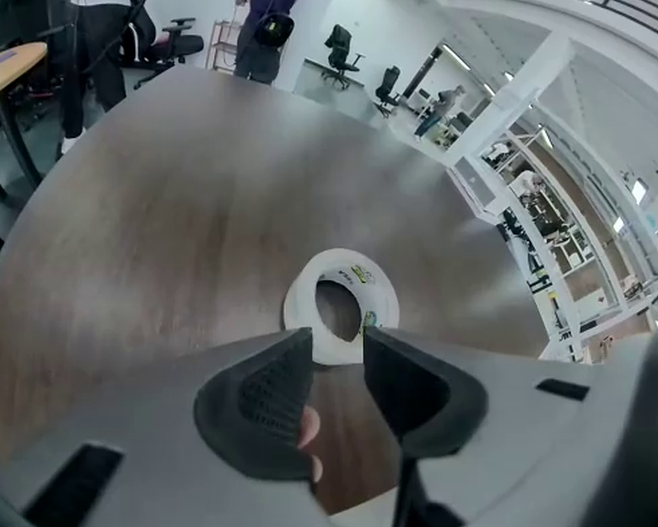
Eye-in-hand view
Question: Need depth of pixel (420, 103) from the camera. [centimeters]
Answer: That's 485.2 cm.

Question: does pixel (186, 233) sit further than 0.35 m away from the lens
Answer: No

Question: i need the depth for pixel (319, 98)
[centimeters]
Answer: Roughly 244.7 cm.

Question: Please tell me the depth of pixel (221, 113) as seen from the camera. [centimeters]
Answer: Around 30.4 cm.

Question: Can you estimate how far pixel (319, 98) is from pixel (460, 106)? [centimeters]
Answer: About 511.8 cm apart.

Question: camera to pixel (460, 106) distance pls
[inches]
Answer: It's about 171.3 in away.

